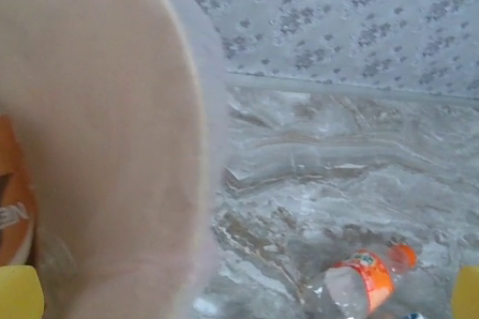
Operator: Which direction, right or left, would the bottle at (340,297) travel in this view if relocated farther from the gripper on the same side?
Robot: right
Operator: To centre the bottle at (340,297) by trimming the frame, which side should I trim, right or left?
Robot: left
